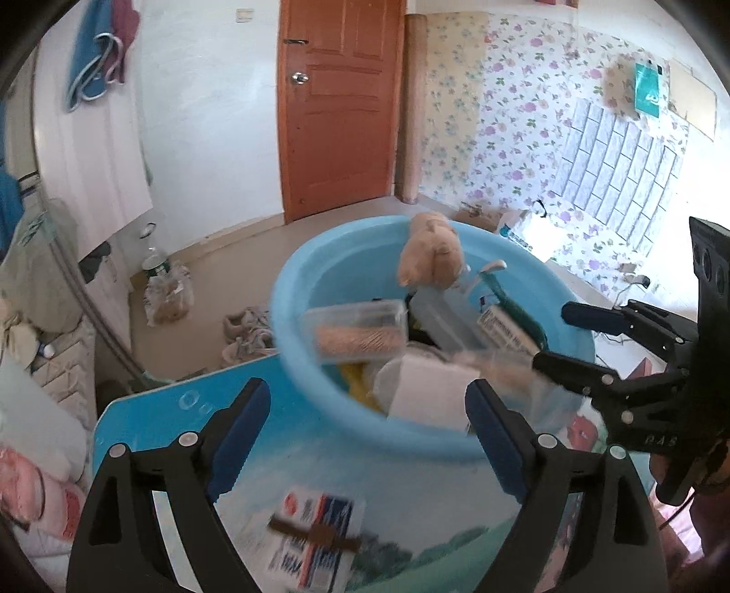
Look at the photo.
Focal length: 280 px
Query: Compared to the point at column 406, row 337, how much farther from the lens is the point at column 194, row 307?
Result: roughly 902 millimetres
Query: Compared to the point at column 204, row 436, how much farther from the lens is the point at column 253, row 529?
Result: roughly 72 millimetres
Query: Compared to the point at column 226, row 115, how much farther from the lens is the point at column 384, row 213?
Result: roughly 805 millimetres
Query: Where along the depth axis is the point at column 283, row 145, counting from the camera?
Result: roughly 1311 millimetres
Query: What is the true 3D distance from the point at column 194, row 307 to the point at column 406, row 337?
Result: roughly 1188 millimetres
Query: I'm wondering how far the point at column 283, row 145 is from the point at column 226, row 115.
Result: roughly 385 millimetres
